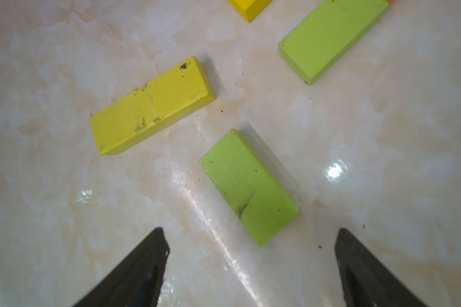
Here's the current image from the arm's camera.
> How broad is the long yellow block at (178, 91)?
3.1 centimeters
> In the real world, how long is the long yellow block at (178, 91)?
9.0 centimeters
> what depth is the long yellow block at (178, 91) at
13.9 centimeters
